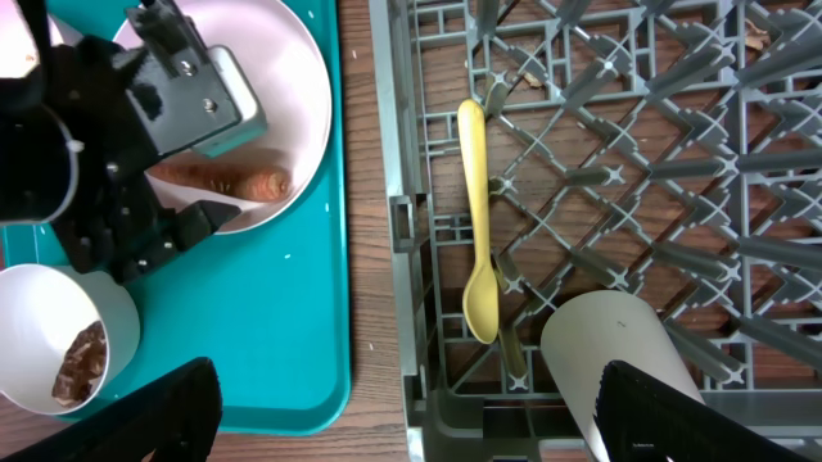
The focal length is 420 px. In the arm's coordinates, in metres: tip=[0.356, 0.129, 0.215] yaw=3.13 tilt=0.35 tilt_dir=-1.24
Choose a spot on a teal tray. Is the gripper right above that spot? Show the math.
Teal tray: pixel (244, 306)
Where the gripper would land: (443, 247)
Gap right in the picture ~ -0.161 m
Gap up in the picture ~ -0.053 m
Picture right, in the arm's axes = (cos(yaw), sin(yaw)) = (cos(3.13), sin(3.13)) = (-1.000, 0.012)
Picture up, in the arm's axes = (-sin(yaw), cos(yaw)) = (-0.012, -1.000)
Move = gap right * picture right + gap up * picture up = -0.161 * (-1.000, 0.012) + (-0.053) * (-0.012, -1.000) = (0.162, 0.051) m
New position = tip + move = (0.356, 0.129) + (0.162, 0.051) = (0.518, 0.180) m
Length of the move = sqrt(0.162**2 + 0.051**2) = 0.170 m
Lined up (within 0.02 m)? 0.170 >= 0.02, so no
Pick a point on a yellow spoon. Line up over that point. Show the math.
Yellow spoon: pixel (480, 303)
Where the gripper would land: (443, 247)
Gap right in the picture ~ 0.025 m
Gap up in the picture ~ -0.029 m
Picture right, in the arm's axes = (cos(yaw), sin(yaw)) = (cos(3.13), sin(3.13)) = (-1.000, 0.012)
Picture up, in the arm's axes = (-sin(yaw), cos(yaw)) = (-0.012, -1.000)
Move = gap right * picture right + gap up * picture up = 0.025 * (-1.000, 0.012) + (-0.029) * (-0.012, -1.000) = (-0.025, 0.029) m
New position = tip + move = (0.356, 0.129) + (-0.025, 0.029) = (0.331, 0.158) m
Length of the move = sqrt((-0.025)**2 + 0.029**2) = 0.038 m
Lined up to begin with (within 0.02 m)? 0.038 >= 0.02, so no
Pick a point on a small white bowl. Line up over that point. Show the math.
Small white bowl: pixel (55, 299)
Where the gripper would land: (443, 247)
Gap right in the picture ~ -0.323 m
Gap up in the picture ~ -0.050 m
Picture right, in the arm's axes = (cos(yaw), sin(yaw)) = (cos(3.13), sin(3.13)) = (-1.000, 0.012)
Picture up, in the arm's axes = (-sin(yaw), cos(yaw)) = (-0.012, -1.000)
Move = gap right * picture right + gap up * picture up = -0.323 * (-1.000, 0.012) + (-0.050) * (-0.012, -1.000) = (0.324, 0.046) m
New position = tip + move = (0.356, 0.129) + (0.324, 0.046) = (0.680, 0.175) m
Length of the move = sqrt(0.324**2 + 0.046**2) = 0.327 m
Lined up to begin with (within 0.02 m)? 0.327 >= 0.02, so no
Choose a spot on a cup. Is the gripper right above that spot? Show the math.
Cup: pixel (604, 327)
Where the gripper would land: (443, 247)
Gap right in the picture ~ 0.092 m
Gap up in the picture ~ -0.034 m
Picture right, in the arm's axes = (cos(yaw), sin(yaw)) = (cos(3.13), sin(3.13)) = (-1.000, 0.012)
Picture up, in the arm's axes = (-sin(yaw), cos(yaw)) = (-0.012, -1.000)
Move = gap right * picture right + gap up * picture up = 0.092 * (-1.000, 0.012) + (-0.034) * (-0.012, -1.000) = (-0.092, 0.035) m
New position = tip + move = (0.356, 0.129) + (-0.092, 0.035) = (0.264, 0.164) m
Length of the move = sqrt((-0.092)**2 + 0.035**2) = 0.098 m
Lined up (within 0.02 m)? 0.098 >= 0.02, so no
